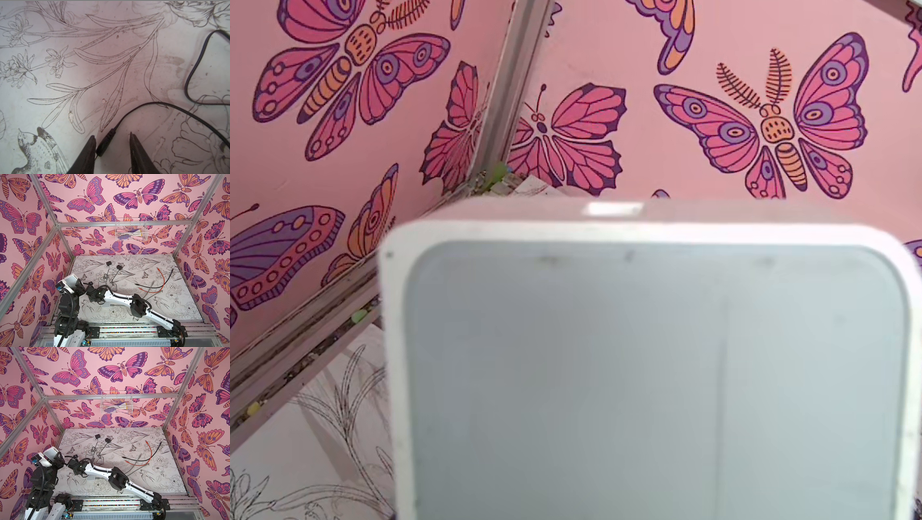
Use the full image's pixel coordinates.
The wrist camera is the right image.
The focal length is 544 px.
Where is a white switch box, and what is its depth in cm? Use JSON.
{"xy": [657, 454], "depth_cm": 7.4}
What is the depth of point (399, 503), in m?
0.08
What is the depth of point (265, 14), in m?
0.32
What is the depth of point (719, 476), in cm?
7.5
